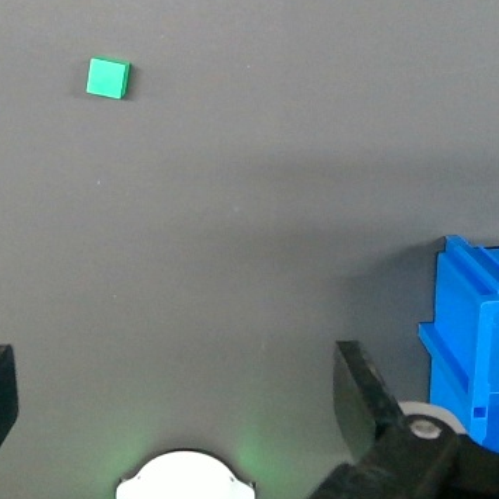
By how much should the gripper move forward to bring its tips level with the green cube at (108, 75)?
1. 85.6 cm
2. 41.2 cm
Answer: 2.
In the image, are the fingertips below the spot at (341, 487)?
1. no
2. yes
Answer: 1.
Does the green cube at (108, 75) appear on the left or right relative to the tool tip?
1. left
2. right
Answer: 1.
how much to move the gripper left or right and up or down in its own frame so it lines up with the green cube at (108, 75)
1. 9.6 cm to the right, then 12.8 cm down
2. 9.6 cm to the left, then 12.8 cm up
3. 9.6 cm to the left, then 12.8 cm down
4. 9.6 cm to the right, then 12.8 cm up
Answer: 2.
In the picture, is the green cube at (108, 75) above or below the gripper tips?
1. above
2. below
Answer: 1.
